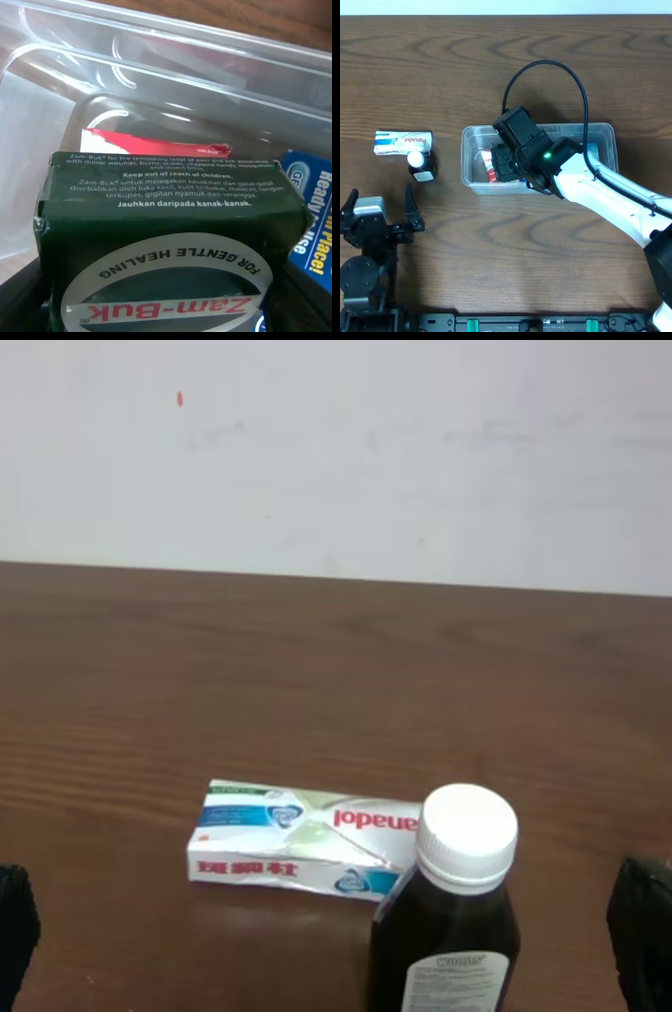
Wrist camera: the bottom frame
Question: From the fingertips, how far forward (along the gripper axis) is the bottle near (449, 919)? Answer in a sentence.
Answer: Looking down the gripper's axis, the fingertips are behind the bottle near (449, 919) by 2.6 inches.

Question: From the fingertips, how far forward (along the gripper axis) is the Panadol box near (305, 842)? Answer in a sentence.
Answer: Looking down the gripper's axis, the fingertips are behind the Panadol box near (305, 842) by 5.8 inches.

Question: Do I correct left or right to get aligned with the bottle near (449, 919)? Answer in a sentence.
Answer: To center on the bottle near (449, 919), the arm must translate right.

